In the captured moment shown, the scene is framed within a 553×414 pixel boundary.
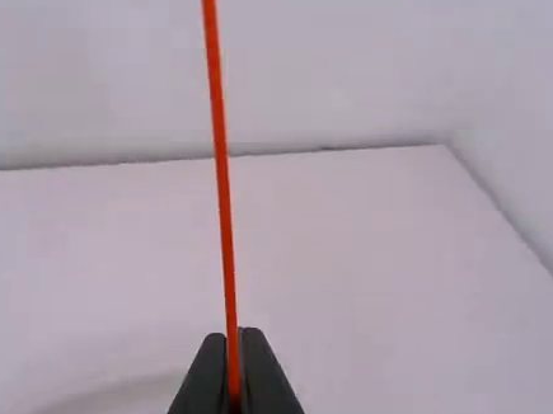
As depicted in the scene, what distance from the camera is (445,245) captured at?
2.202 feet

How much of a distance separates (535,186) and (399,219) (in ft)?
0.746

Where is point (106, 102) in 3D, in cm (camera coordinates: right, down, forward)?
(-17.8, -10.9, 50.1)

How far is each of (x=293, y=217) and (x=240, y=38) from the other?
0.708 feet

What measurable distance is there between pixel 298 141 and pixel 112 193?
28.0 centimetres

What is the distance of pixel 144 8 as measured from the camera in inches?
17.22

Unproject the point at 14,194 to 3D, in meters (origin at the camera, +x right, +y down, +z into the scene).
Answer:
(-0.263, -0.012, 0.479)

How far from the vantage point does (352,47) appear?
598 mm

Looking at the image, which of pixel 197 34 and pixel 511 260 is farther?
pixel 511 260

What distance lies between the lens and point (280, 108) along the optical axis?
0.629 m

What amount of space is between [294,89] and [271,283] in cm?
24.2

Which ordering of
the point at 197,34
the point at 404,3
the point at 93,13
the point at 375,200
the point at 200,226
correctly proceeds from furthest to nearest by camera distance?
the point at 375,200, the point at 404,3, the point at 200,226, the point at 197,34, the point at 93,13

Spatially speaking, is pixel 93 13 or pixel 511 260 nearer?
pixel 93 13

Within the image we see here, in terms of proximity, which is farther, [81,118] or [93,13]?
[81,118]

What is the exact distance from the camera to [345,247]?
1.973 ft

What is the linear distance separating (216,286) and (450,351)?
0.264 metres

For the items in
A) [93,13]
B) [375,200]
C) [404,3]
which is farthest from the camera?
[375,200]

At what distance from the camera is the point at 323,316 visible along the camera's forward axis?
0.528m

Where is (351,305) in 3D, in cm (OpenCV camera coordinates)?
(7.9, 10.5, 55.0)

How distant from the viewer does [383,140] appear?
2.597 ft

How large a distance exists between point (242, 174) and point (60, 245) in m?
0.237

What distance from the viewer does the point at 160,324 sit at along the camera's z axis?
45.4 centimetres

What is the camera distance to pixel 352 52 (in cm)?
60.7
